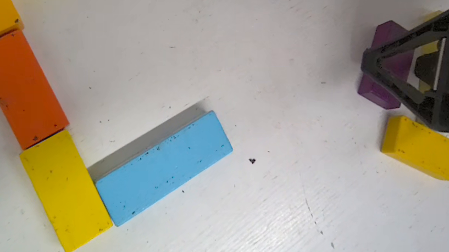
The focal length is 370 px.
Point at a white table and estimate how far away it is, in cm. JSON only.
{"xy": [227, 25], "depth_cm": 26.8}
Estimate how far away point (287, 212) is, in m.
0.260
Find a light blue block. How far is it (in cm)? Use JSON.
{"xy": [161, 168], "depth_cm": 22.8}
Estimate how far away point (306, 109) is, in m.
0.275
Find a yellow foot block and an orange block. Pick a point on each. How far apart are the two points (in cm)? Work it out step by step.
Yellow foot block: pixel (67, 189), depth ≈ 21.2 cm
Orange block: pixel (22, 87), depth ≈ 21.4 cm
Gap across the image ≈ 6.1 cm
Depth gap = 21.4 - 21.2 = 0.2 cm
Straight-line distance = √(gap across the image² + depth gap²) = √(6.1² + 0.2²) = 6.1 cm
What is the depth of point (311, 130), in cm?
27.4
